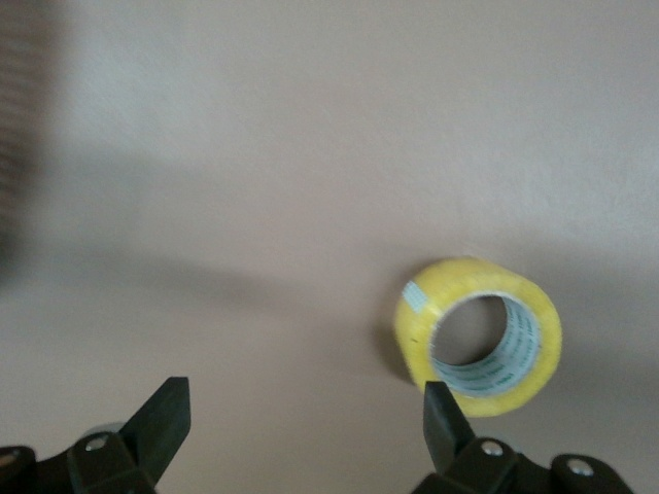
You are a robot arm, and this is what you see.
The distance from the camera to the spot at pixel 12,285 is 31.1 cm.
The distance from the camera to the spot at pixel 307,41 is 28.4 cm.
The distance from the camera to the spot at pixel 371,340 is 32.5 cm.
